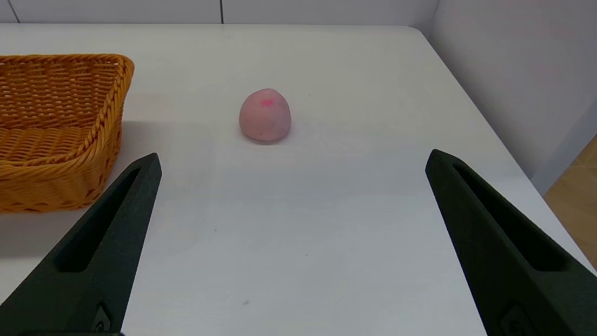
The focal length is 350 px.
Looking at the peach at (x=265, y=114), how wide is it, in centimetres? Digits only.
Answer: 5.8
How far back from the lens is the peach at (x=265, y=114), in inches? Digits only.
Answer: 14.7
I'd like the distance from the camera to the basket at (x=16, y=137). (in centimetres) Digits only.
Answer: 39.7
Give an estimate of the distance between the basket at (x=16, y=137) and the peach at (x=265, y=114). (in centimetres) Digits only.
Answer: 28.6
